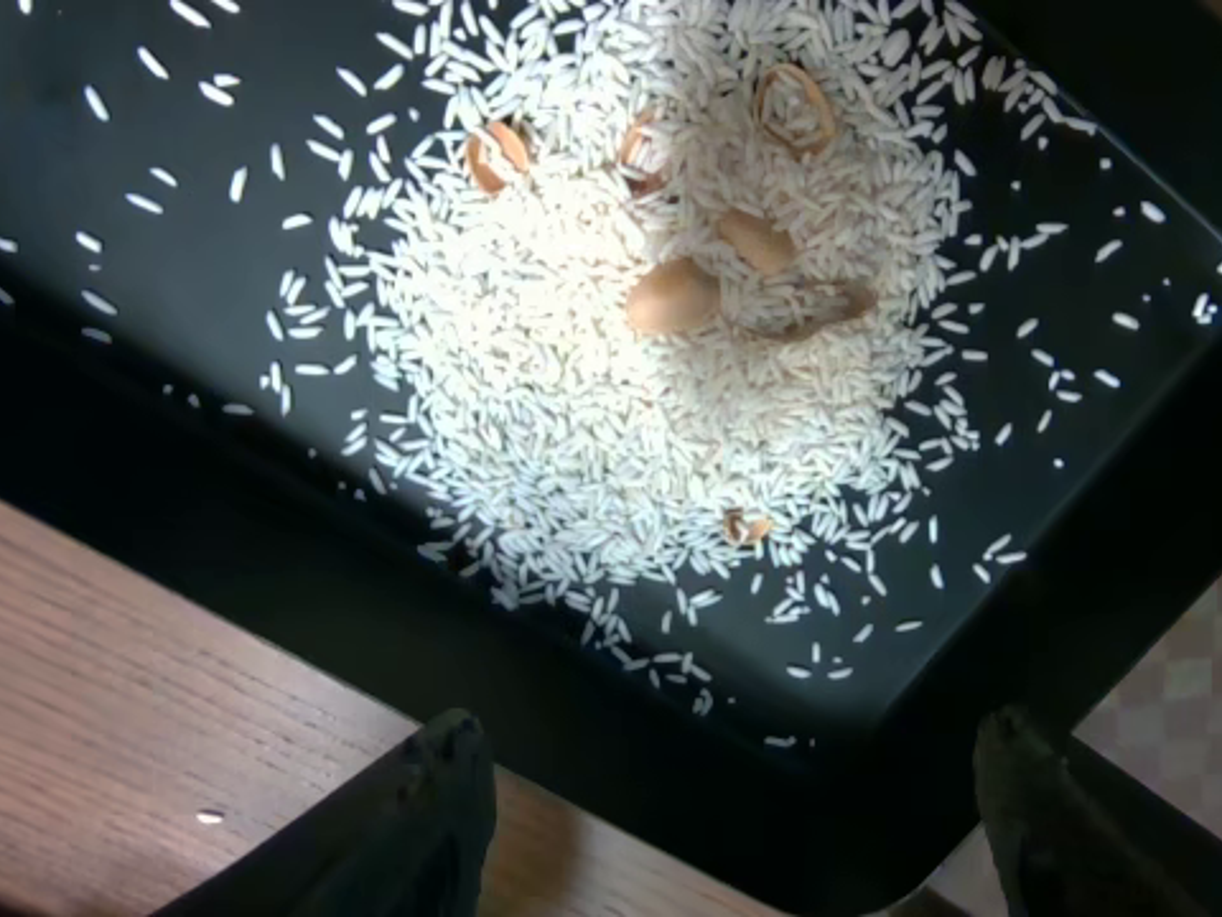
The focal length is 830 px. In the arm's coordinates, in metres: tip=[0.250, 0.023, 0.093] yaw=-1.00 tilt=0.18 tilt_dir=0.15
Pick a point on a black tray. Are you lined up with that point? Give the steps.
Black tray: at (189, 487)
Where the gripper would land: (694, 481)
Offset right in the picture ≈ -0.105 m
Offset up in the picture ≈ 0.003 m
Picture right, in the arm's axes = (cos(yaw), sin(yaw)) = (cos(-1.00), sin(-1.00)) = (0.540, -0.841)
Picture up, in the arm's axes = (-sin(yaw), cos(yaw)) = (0.841, 0.540)
Move = offset right * picture right + offset up * picture up = -0.105 * (0.540, -0.841) + 0.003 * (0.841, 0.540) = (-0.054, 0.090) m
Target = tip + move = (0.250, 0.023) + (-0.054, 0.090) = (0.196, 0.113) m
Distance to move = sqrt((-0.054)^2 + 0.090^2) = 0.105 m
Lined up (within 0.02 m)? 0.105 >= 0.02, so no
